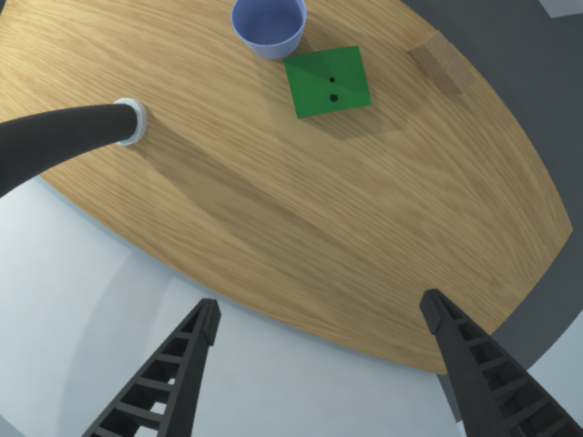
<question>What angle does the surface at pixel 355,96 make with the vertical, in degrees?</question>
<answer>Approx. 90°.</answer>
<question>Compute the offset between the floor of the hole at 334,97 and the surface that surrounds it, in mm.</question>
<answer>Approx. 13 millimetres.</answer>
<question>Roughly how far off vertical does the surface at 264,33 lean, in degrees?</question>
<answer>Approx. 90°.</answer>
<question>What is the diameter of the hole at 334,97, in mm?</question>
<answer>Approx. 13 millimetres.</answer>
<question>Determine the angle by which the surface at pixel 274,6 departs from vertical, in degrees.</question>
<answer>Approx. 4°.</answer>
